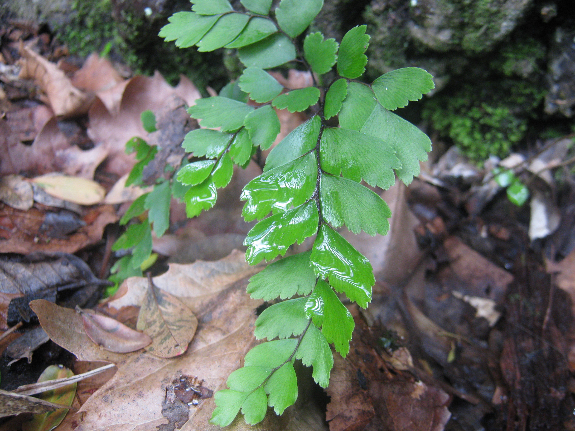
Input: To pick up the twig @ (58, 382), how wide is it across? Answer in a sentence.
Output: The estimated width of the twig @ (58, 382) is 3 mm.
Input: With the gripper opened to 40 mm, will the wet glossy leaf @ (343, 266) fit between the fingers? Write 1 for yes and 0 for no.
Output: 1
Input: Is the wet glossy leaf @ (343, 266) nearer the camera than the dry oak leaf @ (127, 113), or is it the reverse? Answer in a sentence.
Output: Between the wet glossy leaf @ (343, 266) and the dry oak leaf @ (127, 113), the one more in the foreground is the wet glossy leaf.
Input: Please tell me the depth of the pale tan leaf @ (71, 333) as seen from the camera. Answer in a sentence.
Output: In camera coordinates, the pale tan leaf @ (71, 333) has a depth of 173 mm.
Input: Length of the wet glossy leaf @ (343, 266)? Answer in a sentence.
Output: From one end to the other, the wet glossy leaf @ (343, 266) is roughly 32 mm.
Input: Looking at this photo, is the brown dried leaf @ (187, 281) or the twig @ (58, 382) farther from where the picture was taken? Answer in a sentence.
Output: As for the brown dried leaf @ (187, 281) and the twig @ (58, 382), the farther away is the brown dried leaf.
